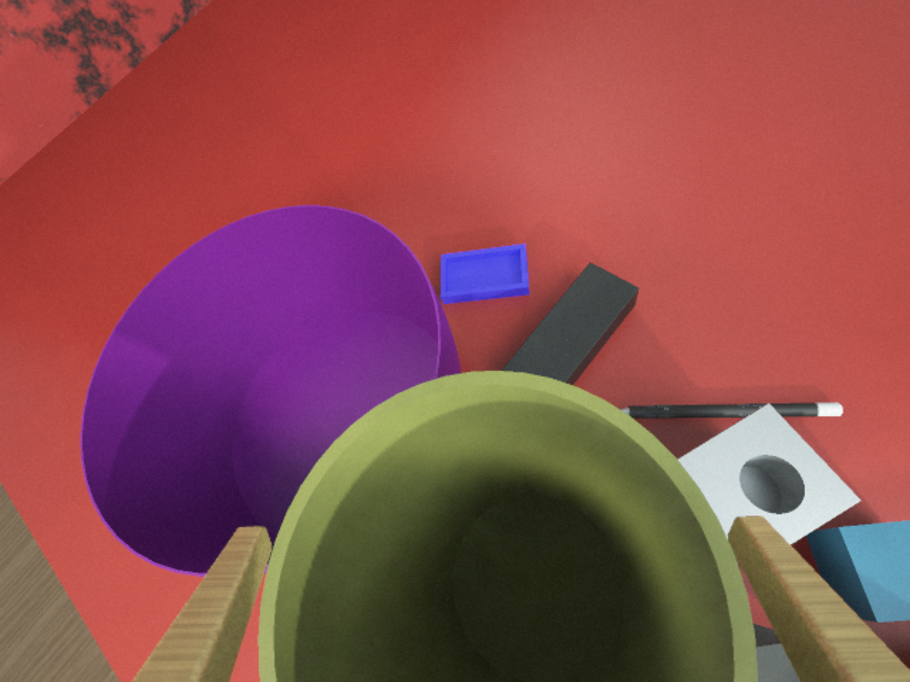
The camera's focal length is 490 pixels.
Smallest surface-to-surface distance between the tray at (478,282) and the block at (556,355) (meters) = 0.033
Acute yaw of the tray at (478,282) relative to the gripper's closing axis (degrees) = 1
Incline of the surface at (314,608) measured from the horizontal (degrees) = 88
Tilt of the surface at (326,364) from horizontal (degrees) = 0
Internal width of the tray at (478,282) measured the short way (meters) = 0.034
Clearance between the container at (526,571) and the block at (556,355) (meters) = 0.054
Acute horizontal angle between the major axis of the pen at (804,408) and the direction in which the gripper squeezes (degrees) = 4
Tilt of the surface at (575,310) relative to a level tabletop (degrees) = 0
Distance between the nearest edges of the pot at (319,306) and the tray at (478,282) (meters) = 0.025
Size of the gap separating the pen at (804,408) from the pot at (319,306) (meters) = 0.104
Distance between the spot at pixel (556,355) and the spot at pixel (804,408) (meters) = 0.162
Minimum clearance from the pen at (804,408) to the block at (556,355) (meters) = 0.033
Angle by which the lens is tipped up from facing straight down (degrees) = 28
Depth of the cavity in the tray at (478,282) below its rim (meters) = 0.008
